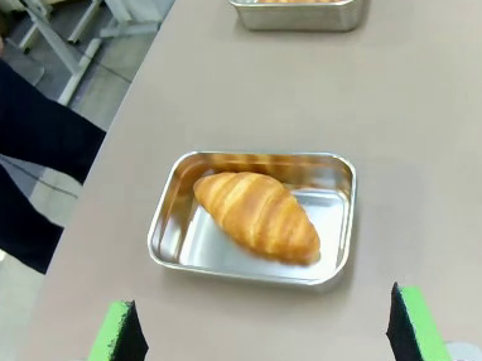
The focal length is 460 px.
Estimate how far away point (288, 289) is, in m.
0.414
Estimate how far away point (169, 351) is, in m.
0.408
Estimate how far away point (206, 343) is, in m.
0.404
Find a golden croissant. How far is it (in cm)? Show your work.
Location: (250, 205)
Endpoints: (219, 173), (309, 263)
Size in the image = √((309 - 219)² + (263 - 173)²) = 127 px
Real size ≈ 12.6 cm
Distance = focal length × real size / size in the image = 460 × 12.6 / 127 = 45.6 cm
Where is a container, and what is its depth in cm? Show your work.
Location: (186, 240)
Endpoints: (245, 279), (259, 154)
Size in the image = √((259 - 245)² + (279 - 154)²) = 126 px
Real size ≈ 12.1 cm
Distance = focal length × real size / size in the image = 460 × 12.1 / 126 = 44.2 cm
